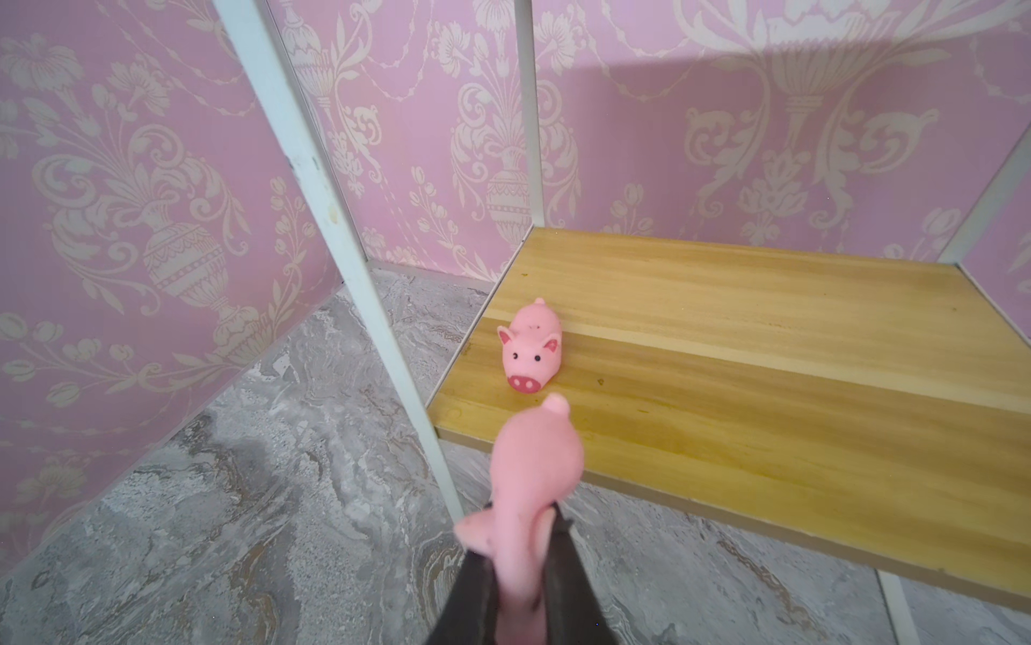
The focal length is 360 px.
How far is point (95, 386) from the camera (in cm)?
38.9
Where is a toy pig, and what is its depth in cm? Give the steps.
Location: (531, 343)
Opposite edges: (525, 306), (539, 389)
Size in the image = sqrt((539 - 525)^2 + (389 - 306)^2) = 84 px
Actual size ≈ 4.4 cm
Distance = focal length * actual size / size in the image = 360 * 4.4 / 84 = 18.9 cm
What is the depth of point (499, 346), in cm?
22.0
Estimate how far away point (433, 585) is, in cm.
27.4
